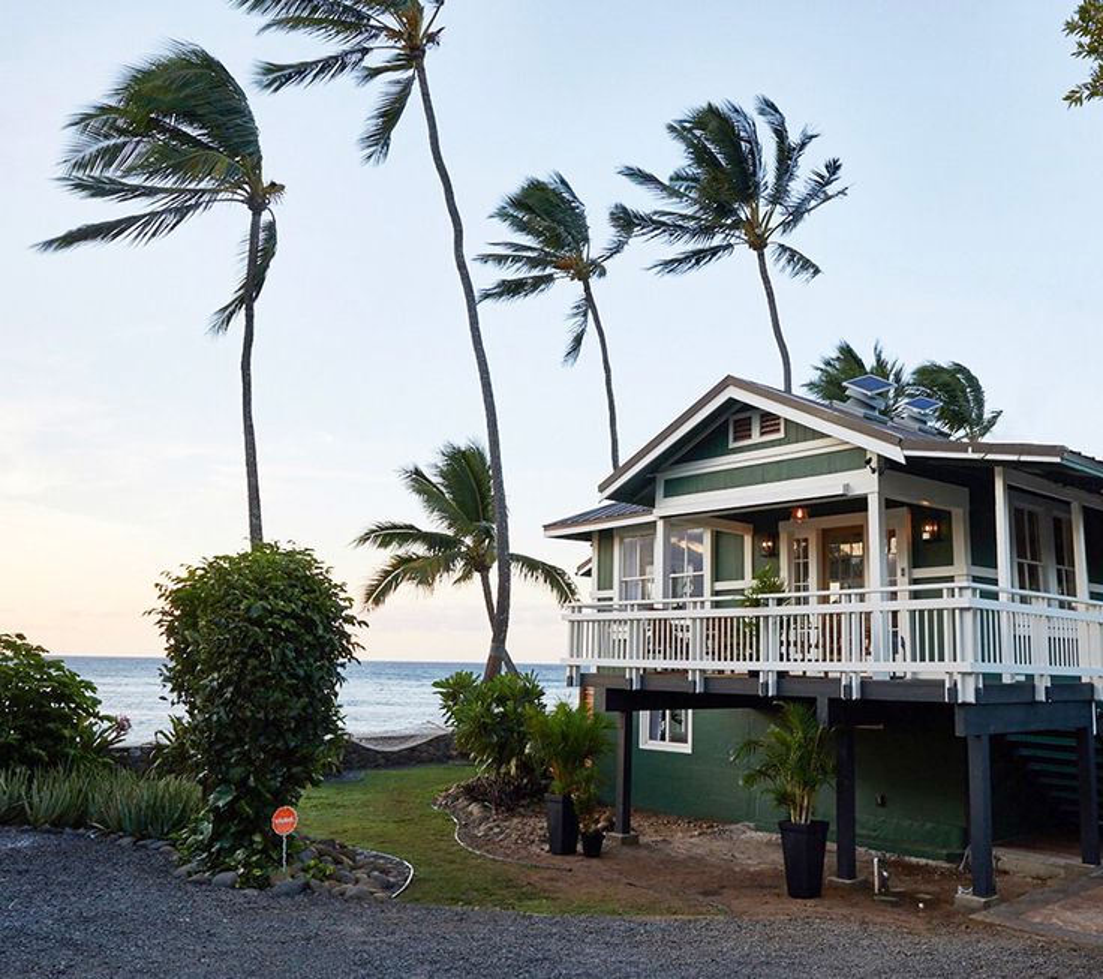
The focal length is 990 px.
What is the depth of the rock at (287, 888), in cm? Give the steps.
Endpoints: (271, 889), (306, 886)
Physical size ~ 30.5 cm
Apparent size = sqrt((306 - 271)**2 + (889 - 886)**2) = 35 px
Depth = focal length * physical size / apparent size = 990 * 30.5 / 35 = 862.7 cm
